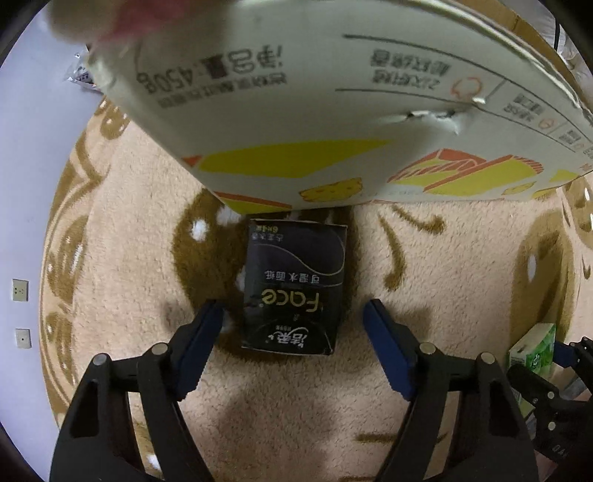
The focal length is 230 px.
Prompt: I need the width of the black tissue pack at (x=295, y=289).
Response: 0.046 meters.

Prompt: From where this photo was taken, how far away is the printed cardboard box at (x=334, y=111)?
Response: 0.043 meters.

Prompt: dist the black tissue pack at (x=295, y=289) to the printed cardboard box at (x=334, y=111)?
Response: 0.077 meters.

